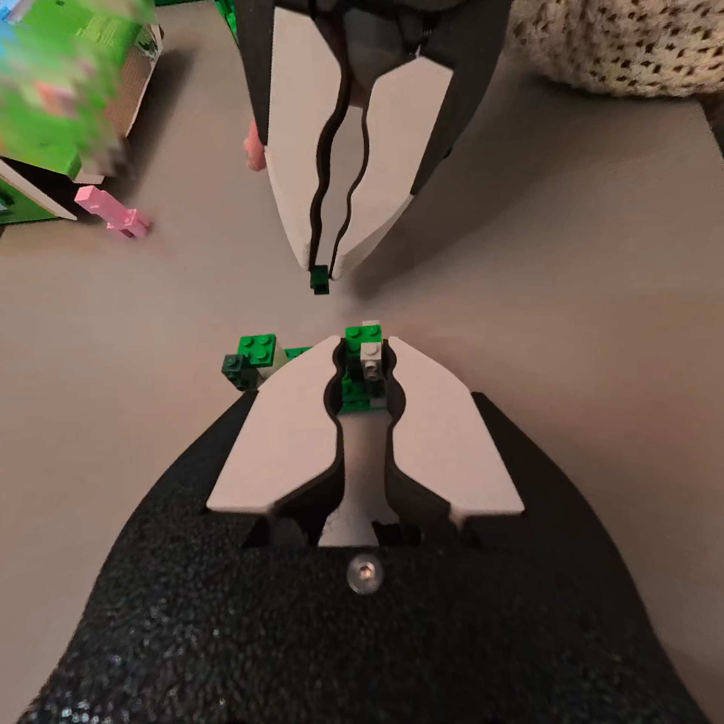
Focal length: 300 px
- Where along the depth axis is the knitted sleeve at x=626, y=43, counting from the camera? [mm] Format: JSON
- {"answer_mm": 172}
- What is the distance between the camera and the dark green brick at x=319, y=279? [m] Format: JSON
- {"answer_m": 0.154}
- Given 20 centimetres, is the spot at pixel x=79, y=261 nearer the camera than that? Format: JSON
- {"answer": false}
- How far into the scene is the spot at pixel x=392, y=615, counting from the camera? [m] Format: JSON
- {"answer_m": 0.045}
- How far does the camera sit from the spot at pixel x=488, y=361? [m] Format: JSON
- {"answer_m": 0.159}
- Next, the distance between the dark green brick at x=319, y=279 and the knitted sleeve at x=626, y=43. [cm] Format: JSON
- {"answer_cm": 22.1}
